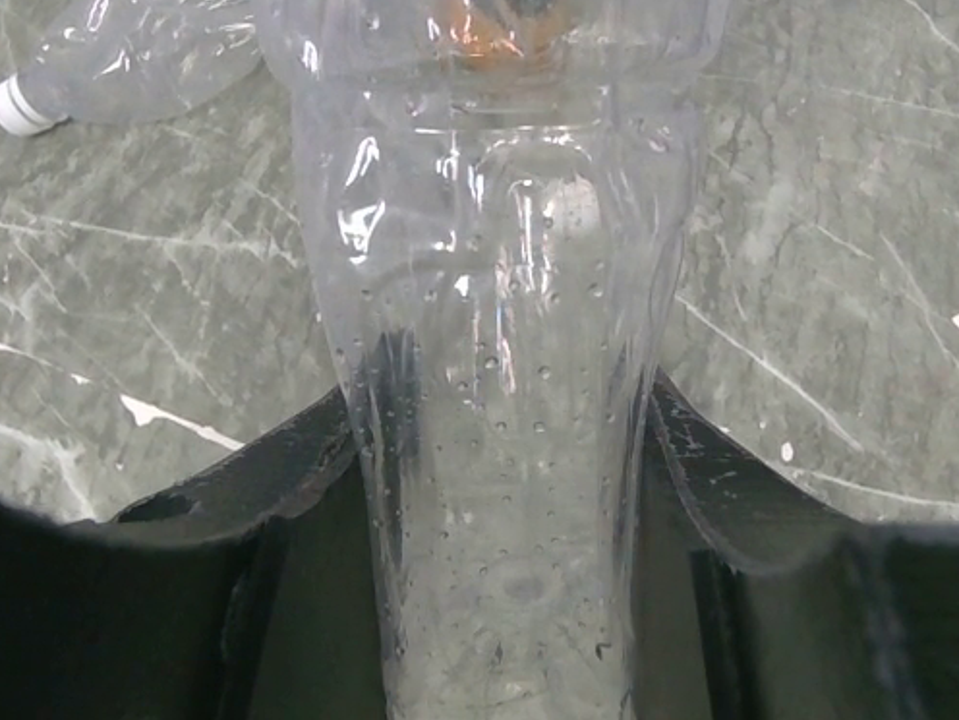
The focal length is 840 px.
Decreasing the gripper's distance from the bottle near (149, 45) requires a lateral move to the left.
Best lateral move for the gripper to line up with the white cap near (18, 120): left.
